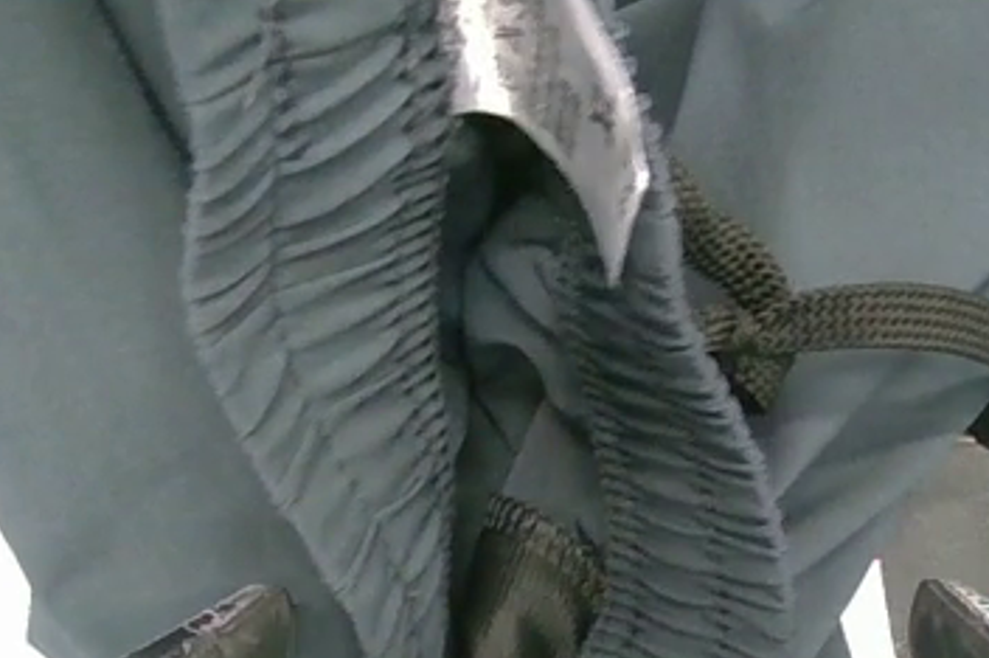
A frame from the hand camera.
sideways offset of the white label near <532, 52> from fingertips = 0.3 inches left
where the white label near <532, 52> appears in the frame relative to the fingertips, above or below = above
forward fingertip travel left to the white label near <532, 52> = 1.7 inches
